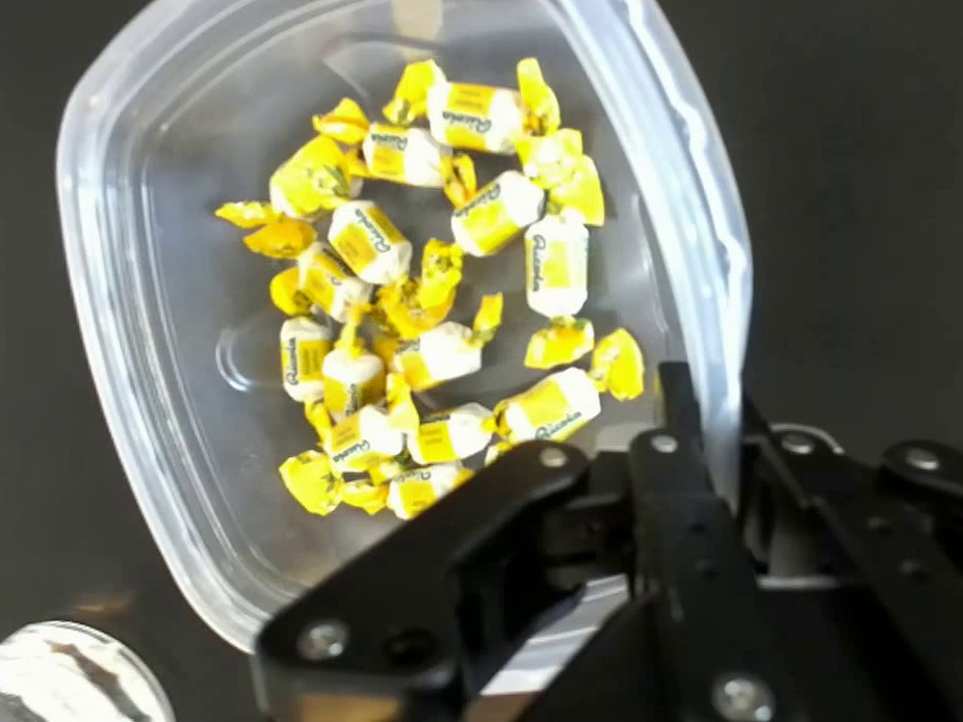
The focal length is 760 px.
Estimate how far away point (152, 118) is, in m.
0.237
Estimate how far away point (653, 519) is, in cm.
10.1
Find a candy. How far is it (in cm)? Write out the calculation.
Location: (307, 339)
Opposite edges: (306, 317), (306, 400)
Span in the image = 400 - 317 = 83 px
Real span ≈ 2.7 cm
Distance from the camera = focal length * real span / span in the image = 760 * 2.7 / 83 = 24.7 cm
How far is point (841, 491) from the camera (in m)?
0.108
